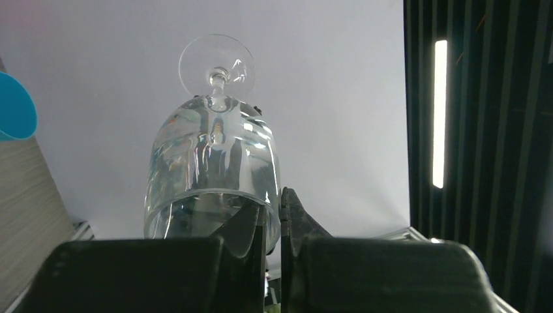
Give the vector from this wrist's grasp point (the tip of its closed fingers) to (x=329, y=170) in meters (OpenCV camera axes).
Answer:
(0.159, 0.021, 0.678)

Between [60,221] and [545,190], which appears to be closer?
[60,221]

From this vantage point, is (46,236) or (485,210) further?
(485,210)

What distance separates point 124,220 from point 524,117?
2.149m

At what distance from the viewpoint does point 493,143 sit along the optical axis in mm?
1872

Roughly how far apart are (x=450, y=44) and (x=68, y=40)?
2.238 metres

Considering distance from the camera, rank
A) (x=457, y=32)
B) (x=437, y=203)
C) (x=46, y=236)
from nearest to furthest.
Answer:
(x=46, y=236), (x=457, y=32), (x=437, y=203)

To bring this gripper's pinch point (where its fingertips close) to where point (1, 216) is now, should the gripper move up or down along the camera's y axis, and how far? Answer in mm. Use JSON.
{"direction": "down", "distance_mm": 85}

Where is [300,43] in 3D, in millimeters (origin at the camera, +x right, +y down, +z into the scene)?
(62, -287, 708)

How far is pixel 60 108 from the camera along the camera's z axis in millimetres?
634

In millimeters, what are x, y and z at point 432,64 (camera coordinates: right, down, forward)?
(1237, -736, 2211)

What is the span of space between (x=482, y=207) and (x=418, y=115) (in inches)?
36.21

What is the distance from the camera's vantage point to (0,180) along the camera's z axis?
1.630 feet

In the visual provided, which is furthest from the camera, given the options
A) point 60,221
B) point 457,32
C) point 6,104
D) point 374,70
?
point 457,32

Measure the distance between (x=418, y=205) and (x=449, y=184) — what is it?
1.795 ft

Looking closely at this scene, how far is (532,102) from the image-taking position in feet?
5.039

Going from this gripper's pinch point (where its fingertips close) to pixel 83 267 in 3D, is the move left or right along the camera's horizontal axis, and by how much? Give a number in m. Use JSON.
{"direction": "left", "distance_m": 0.019}

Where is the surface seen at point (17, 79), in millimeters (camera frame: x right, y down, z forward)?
(-553, -167, 596)

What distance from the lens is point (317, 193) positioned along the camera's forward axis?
84.1cm

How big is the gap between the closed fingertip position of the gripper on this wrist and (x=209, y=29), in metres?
0.617

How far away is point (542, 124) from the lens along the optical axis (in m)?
1.547

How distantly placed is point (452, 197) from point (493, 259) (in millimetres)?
531

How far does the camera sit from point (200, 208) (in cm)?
12.0

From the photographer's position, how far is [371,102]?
793mm

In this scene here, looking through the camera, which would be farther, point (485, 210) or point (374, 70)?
point (485, 210)

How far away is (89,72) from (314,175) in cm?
61.7

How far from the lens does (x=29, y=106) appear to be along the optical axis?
0.373 metres
